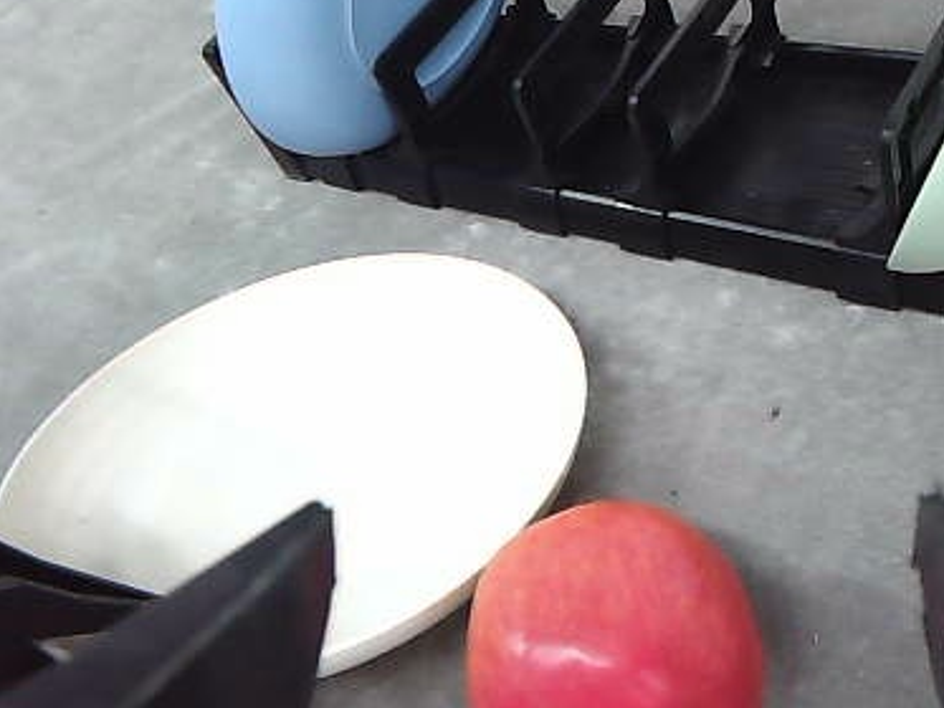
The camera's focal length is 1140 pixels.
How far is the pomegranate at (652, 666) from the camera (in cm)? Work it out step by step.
True size ≈ 7.4 cm
Opposite edges: (466, 666), (763, 666)
Size in pixels = 763 − 466 = 297 px
Depth = focal length × true size / size in pixels = 1140 × 7.4 / 297 = 28.4 cm
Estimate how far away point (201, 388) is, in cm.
45.0
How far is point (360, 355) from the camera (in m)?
0.46
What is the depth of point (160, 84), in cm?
65.2
